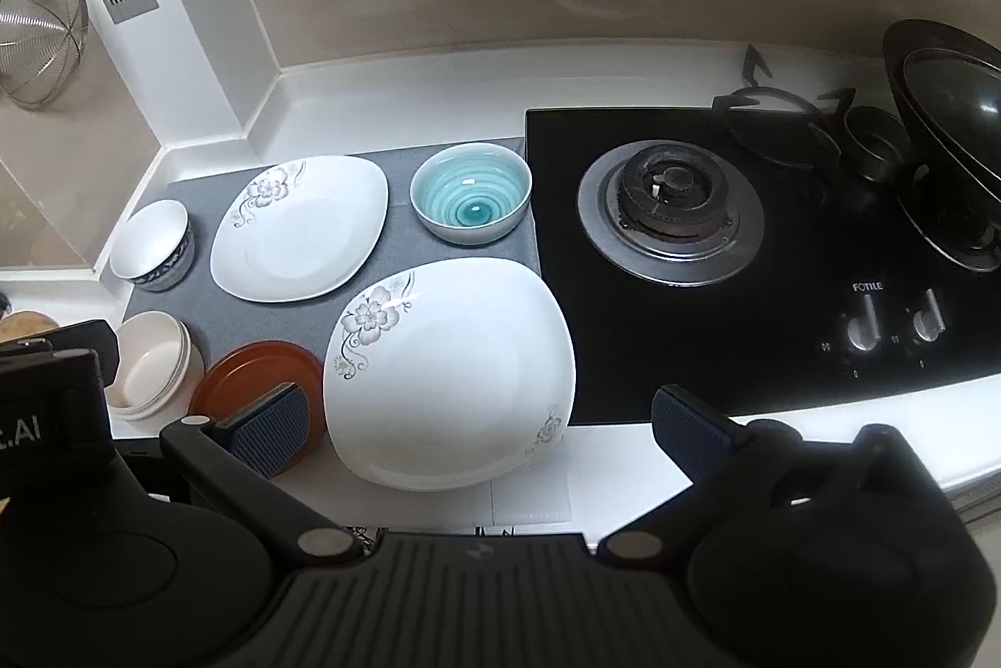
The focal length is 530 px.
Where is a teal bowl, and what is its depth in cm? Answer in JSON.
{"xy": [470, 196], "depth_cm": 55.9}
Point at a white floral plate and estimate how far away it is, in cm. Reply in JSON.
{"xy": [450, 362], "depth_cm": 45.5}
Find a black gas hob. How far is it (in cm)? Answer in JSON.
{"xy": [827, 311], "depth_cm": 44.3}
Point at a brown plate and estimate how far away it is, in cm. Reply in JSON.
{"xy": [253, 369], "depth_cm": 45.9}
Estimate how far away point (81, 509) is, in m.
0.050
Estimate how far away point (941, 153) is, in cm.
41.0
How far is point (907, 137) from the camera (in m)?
0.512
